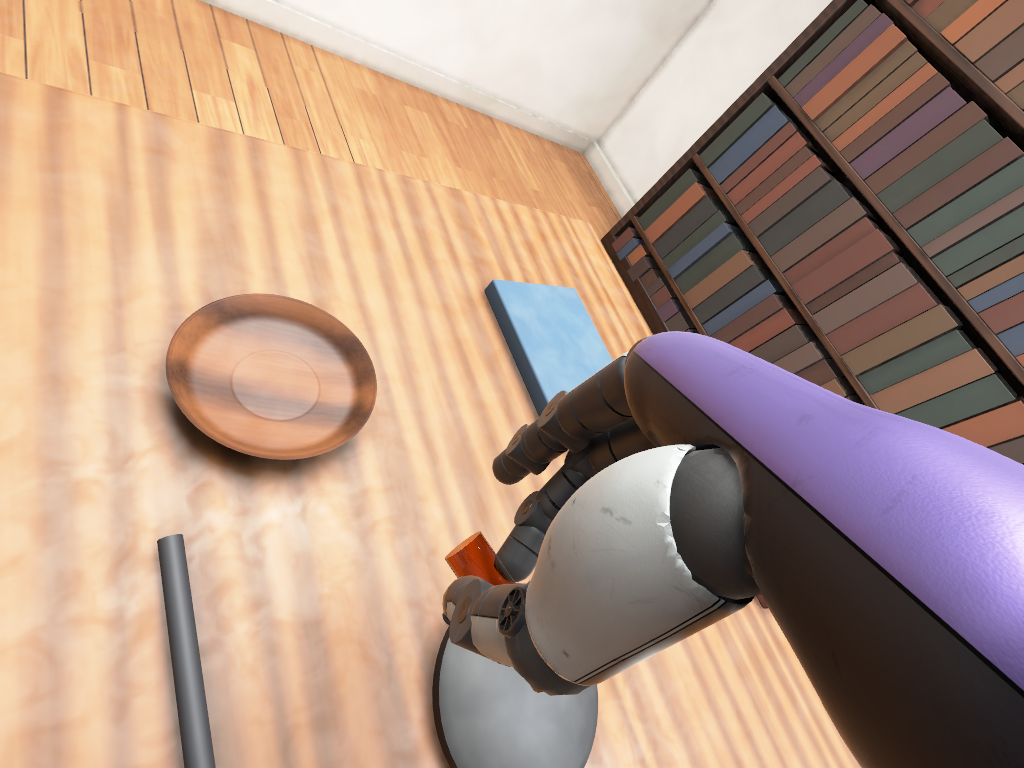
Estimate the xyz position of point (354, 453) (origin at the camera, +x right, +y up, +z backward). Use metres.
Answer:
(-0.160, -0.071, -0.480)

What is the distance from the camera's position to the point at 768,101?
6.749ft

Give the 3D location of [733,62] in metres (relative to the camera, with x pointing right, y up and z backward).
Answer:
(1.239, 1.799, -2.636)

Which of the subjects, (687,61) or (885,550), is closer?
(885,550)

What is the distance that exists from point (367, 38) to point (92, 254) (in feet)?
7.63

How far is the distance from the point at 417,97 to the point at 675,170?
1373 mm

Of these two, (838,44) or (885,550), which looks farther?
(838,44)

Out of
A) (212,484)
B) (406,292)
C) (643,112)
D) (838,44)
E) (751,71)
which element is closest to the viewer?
(212,484)

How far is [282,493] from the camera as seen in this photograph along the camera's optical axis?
0.42 meters

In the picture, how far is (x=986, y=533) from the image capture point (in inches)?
2.84

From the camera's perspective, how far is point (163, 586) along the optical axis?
0.34 meters

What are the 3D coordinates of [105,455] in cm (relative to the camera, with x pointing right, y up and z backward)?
(-31.4, -5.5, -36.4)

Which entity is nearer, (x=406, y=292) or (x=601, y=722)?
(x=601, y=722)

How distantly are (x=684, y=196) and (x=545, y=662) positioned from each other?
259.6 centimetres

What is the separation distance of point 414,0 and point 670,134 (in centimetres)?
165.4

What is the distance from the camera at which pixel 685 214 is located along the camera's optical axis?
2.40m

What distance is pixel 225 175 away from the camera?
1.854 ft

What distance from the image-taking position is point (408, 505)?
1.589ft

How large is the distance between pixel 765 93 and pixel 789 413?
2.64m

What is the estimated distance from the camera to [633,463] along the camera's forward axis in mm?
136

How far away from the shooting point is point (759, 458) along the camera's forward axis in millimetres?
111

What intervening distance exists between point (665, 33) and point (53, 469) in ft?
11.33

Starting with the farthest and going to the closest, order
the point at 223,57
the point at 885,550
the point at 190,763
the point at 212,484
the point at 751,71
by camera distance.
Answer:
the point at 751,71 → the point at 223,57 → the point at 212,484 → the point at 190,763 → the point at 885,550
